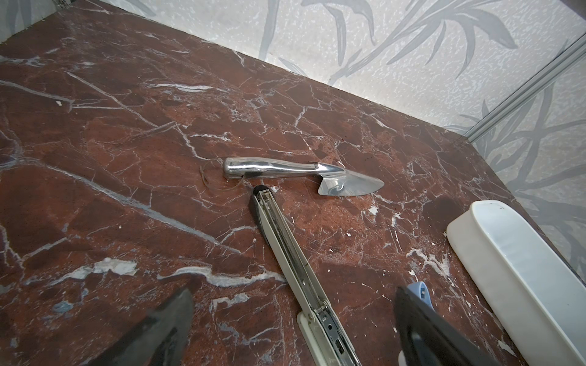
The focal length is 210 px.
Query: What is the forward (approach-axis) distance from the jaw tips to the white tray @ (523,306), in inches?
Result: 4.5in.
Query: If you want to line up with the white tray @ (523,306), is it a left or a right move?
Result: Right.
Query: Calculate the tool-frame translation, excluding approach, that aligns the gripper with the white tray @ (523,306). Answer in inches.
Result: 12.6in right, 7.2in down.
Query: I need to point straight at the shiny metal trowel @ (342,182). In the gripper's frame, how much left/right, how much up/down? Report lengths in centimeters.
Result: 8.6cm right, 6.2cm down.
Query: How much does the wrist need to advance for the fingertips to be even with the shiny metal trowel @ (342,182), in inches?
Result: 9.2in.
